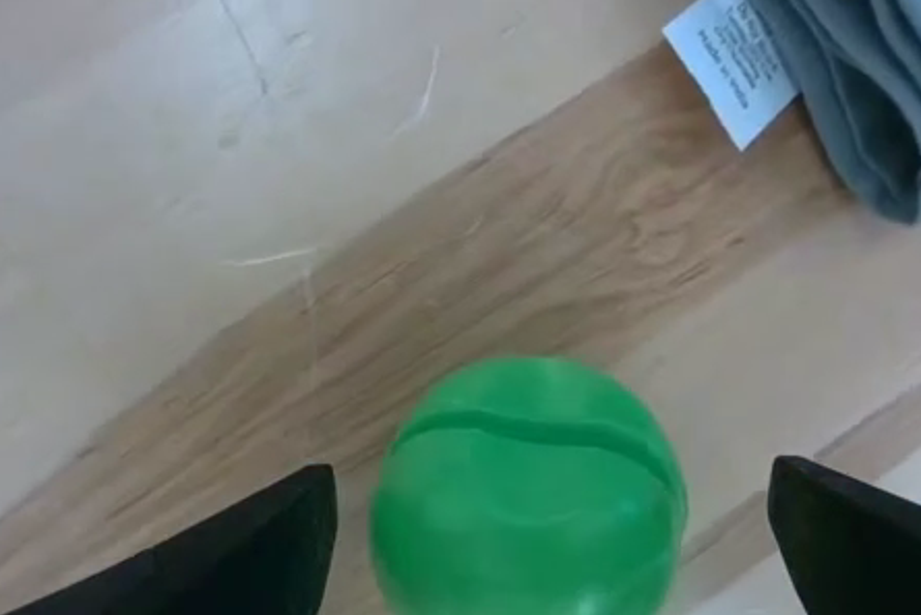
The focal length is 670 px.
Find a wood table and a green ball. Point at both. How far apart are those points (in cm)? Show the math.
Wood table: pixel (71, 241), depth ~ 11.0 cm
Green ball: pixel (526, 518), depth ~ 8.8 cm
Difference across the image ~ 8.4 cm
Depth difference = 11.0 - 8.8 = 2.2 cm
Distance = sqrt(difference across the image**2 + depth difference**2) = sqrt(8.4**2 + 2.2**2) = 8.7 cm
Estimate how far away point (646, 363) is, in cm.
13.4
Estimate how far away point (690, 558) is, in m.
0.145
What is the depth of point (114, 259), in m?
0.112
